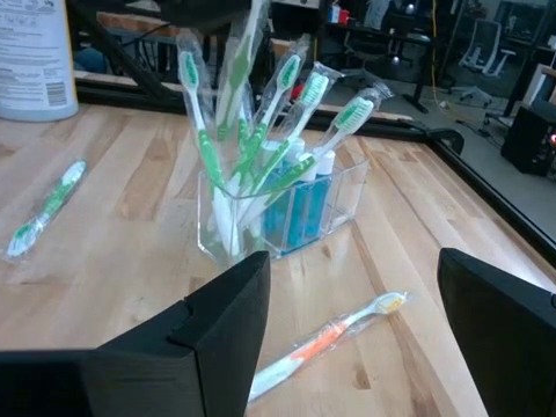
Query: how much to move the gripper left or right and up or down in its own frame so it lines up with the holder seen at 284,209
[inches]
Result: The sideways and vertical offset from the gripper's axis to the holder seen at 284,209 is 1.8 inches left and 2.5 inches down.
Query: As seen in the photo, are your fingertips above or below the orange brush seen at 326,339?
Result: The fingertips appear above the orange brush seen at 326,339 in the photo.
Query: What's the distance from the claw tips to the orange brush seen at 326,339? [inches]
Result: Looks like 7.6 inches.
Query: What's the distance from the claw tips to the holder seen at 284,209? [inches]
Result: Looks like 9.0 inches.
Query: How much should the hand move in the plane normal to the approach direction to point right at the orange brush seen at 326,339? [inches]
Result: The gripper should go 0.4 inches left and 5.4 inches down.
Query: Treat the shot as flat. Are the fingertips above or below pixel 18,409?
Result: In the shot, the fingertips are above pixel 18,409.
